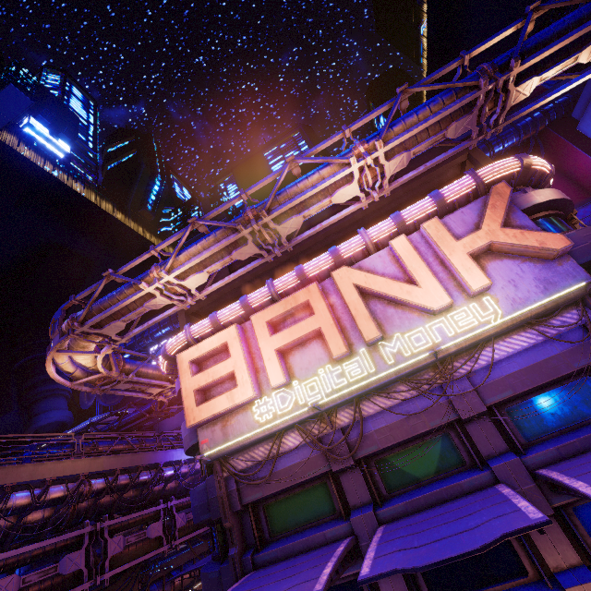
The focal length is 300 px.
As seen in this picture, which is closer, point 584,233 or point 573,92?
point 584,233

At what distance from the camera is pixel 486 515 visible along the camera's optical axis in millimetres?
6891

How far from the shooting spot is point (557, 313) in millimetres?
9945

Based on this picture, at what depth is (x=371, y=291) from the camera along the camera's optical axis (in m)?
11.5

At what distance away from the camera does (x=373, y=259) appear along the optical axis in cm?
1266

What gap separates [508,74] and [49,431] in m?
64.6

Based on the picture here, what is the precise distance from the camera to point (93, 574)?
14312 millimetres

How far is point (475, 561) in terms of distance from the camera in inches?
368

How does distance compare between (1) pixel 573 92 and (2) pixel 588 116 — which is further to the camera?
(1) pixel 573 92

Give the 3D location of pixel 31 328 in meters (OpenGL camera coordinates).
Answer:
(-50.30, -6.25, -56.38)

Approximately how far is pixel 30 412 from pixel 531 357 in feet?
200

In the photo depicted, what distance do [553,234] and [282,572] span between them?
45.1 feet

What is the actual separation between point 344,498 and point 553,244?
37.8 feet

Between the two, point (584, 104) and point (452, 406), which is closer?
point (452, 406)

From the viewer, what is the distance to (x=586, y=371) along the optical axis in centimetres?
995

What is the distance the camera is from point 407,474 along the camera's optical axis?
1086cm

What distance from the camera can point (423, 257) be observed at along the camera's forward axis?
11867 mm

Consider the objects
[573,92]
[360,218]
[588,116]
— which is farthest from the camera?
[573,92]

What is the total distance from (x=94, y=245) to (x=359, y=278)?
69055 millimetres

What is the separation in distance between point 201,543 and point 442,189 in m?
33.8

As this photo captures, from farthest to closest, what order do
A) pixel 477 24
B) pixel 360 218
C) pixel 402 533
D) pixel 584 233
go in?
pixel 477 24, pixel 360 218, pixel 584 233, pixel 402 533

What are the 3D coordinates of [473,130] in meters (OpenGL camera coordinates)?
(7.12, 6.60, -11.83)

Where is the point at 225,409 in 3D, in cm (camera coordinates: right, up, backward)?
(-280, -458, -1188)
